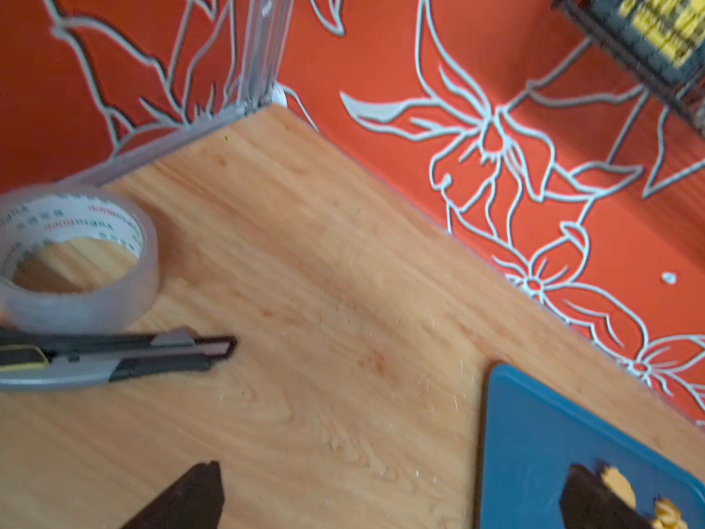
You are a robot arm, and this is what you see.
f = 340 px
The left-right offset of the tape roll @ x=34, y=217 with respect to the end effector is 24.5 centimeters to the left.
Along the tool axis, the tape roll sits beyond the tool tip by 16.4 centimeters.
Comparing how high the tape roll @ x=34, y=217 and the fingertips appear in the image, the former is higher.
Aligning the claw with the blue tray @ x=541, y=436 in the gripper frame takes 16.6 centimeters to the right and 21.7 centimeters down.
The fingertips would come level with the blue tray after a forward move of 20.3 centimeters.
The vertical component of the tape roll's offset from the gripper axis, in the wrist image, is 2.6 centimeters up.
